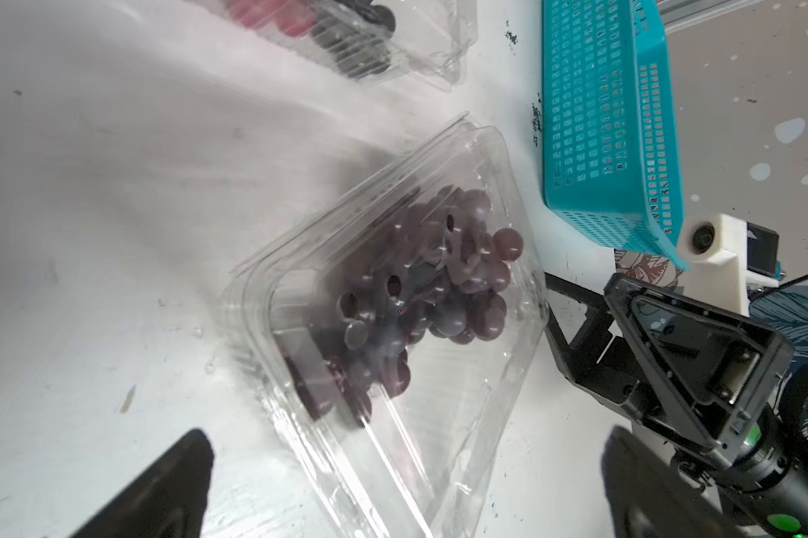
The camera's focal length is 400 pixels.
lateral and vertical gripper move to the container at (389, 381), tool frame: left 0.8 centimetres, down 6.5 centimetres
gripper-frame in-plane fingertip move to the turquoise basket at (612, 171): right 19.9 centimetres, down 5.0 centimetres
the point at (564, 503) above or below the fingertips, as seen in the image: below
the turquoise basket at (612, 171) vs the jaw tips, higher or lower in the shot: higher
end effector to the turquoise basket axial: 30.0 centimetres
